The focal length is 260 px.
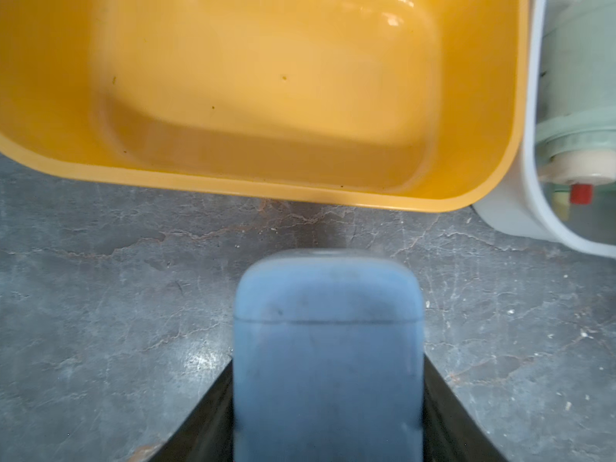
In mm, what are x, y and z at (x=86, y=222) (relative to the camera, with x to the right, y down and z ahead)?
(-132, -5, 164)

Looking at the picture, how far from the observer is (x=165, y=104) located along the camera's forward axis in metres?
0.164

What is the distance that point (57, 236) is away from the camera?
0.163 metres

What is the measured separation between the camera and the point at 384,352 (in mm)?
69

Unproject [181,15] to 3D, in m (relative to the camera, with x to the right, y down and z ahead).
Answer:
(-0.079, -0.127, 0.164)

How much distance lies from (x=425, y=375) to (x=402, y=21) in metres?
0.211

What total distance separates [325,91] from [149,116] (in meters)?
0.112

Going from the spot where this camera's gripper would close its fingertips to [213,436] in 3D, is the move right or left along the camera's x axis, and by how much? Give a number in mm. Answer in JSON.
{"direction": "left", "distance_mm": 31}

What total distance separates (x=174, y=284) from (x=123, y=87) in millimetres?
116

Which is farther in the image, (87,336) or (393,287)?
(87,336)

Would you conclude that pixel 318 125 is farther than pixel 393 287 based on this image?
Yes

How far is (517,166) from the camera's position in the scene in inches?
4.97

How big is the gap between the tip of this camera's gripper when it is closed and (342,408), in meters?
0.028

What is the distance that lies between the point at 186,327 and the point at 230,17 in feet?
0.617

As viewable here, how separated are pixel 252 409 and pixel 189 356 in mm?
120

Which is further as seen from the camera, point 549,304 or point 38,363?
point 549,304

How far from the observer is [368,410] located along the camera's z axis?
0.069 meters

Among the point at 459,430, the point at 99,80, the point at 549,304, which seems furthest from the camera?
the point at 549,304

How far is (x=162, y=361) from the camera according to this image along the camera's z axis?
0.551 feet

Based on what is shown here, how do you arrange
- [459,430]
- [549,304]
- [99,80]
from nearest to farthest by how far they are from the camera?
[459,430] < [99,80] < [549,304]

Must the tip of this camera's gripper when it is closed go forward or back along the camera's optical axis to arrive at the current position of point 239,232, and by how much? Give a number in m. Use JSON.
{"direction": "forward", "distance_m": 0.076}

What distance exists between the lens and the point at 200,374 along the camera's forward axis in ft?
0.558

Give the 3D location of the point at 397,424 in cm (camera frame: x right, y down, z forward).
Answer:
(2.5, 4.9, 6.9)

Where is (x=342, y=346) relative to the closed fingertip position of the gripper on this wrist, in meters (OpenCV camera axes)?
(0.003, -0.019, -0.028)

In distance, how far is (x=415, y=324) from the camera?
71mm

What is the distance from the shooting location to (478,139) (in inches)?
5.49

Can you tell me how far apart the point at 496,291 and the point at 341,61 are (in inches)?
7.74
